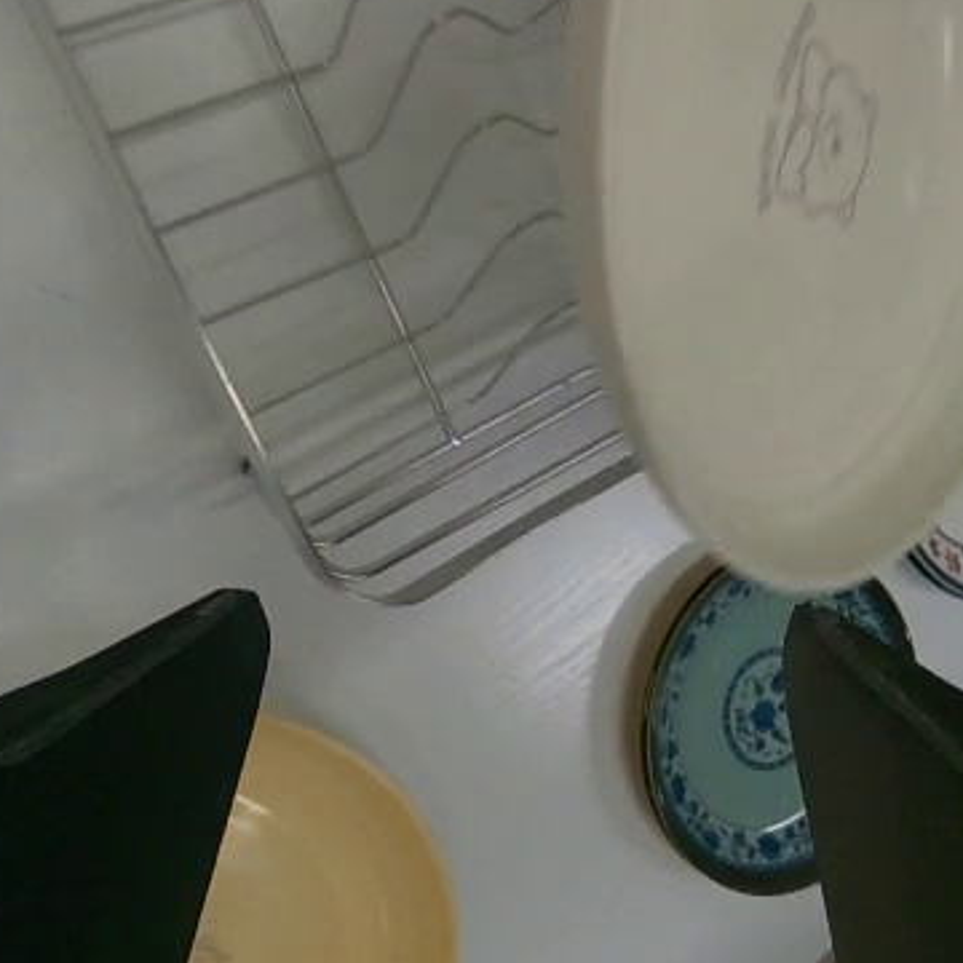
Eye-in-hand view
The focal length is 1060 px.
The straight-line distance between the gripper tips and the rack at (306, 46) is 11.2 inches.
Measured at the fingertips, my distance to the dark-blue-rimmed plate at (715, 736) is 12.5 inches.
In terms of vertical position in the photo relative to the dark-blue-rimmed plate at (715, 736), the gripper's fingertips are further up.
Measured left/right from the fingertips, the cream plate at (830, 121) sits 2.6 inches to the right.
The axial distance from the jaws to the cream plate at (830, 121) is 5.3 inches.
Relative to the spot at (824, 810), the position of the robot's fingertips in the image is higher.
